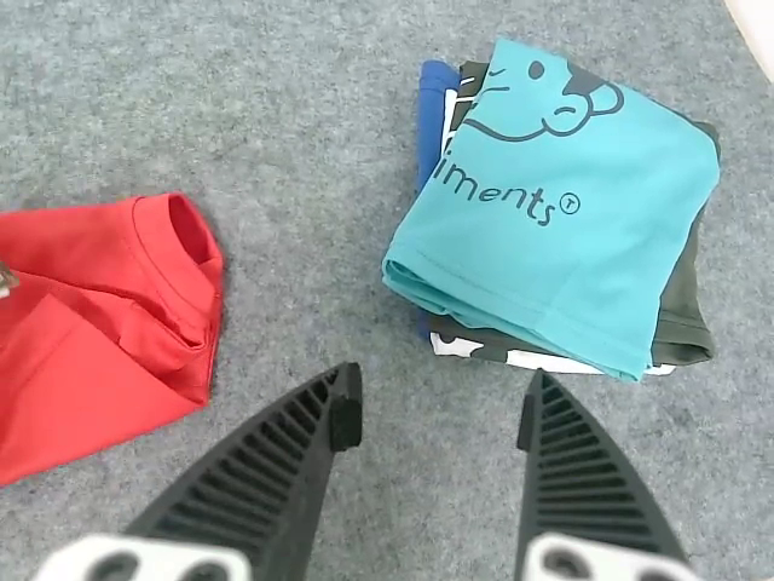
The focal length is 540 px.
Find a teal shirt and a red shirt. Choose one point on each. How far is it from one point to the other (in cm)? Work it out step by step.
Teal shirt: at (544, 233), depth ≈ 28.5 cm
Red shirt: at (111, 317), depth ≈ 26.9 cm
Difference across the image ≈ 22.1 cm
Depth difference = 28.5 - 26.9 = 1.6 cm
Distance = √(difference across the image² + depth difference²) = √(22.1² + 1.6²) = 22.2 cm
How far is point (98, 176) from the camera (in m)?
0.31
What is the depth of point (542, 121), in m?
0.31
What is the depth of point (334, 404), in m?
0.12
